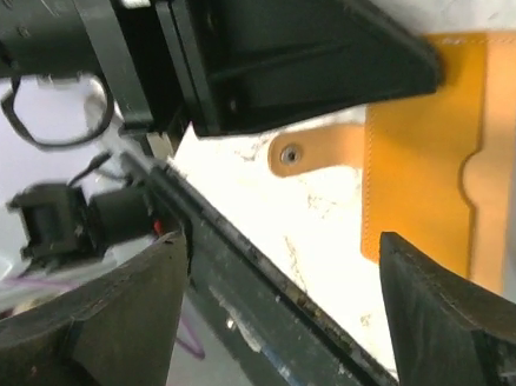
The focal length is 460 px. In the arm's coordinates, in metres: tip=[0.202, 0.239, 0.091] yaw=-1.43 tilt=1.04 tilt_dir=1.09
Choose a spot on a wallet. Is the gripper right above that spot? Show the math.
Wallet: pixel (435, 154)
Going straight down, the gripper lands at: (434, 191)
Error right in the image: about -0.001 m
Error up in the image: about 0.015 m
Image right, in the arm's axes = (cos(yaw), sin(yaw)) = (cos(-1.43), sin(-1.43)) = (0.140, -0.990)
Image up, in the arm's axes = (-sin(yaw), cos(yaw)) = (0.990, 0.140)
Move = error right * image right + error up * image up = -0.001 * (0.140, -0.990) + 0.015 * (0.990, 0.140) = (0.015, 0.003) m
Target = tip + move = (0.202, 0.239) + (0.015, 0.003) = (0.217, 0.242) m
Length of the move = sqrt(0.015^2 + 0.003^2) = 0.015 m
Lined up (within 0.02 m)? 0.015 < 0.02, so yes
